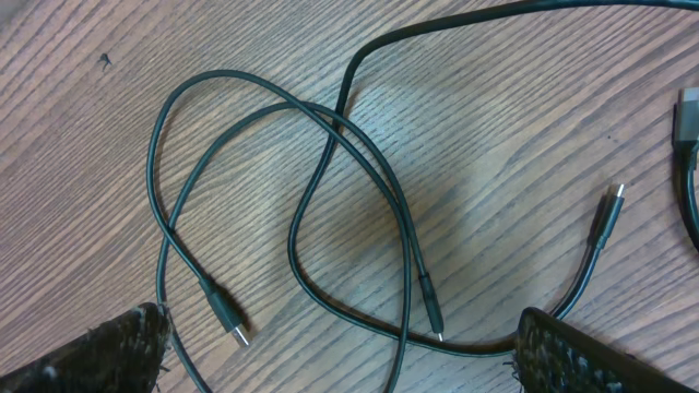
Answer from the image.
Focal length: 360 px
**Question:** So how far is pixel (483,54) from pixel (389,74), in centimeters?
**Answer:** ~5.3 cm

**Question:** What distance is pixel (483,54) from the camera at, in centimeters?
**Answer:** 19.8 cm, roughly.

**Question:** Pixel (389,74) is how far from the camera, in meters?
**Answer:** Close to 0.204 m.

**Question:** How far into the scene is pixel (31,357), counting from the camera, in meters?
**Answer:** That's 0.243 m.

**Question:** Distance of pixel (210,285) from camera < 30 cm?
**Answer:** Yes

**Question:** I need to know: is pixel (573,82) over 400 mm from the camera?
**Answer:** No

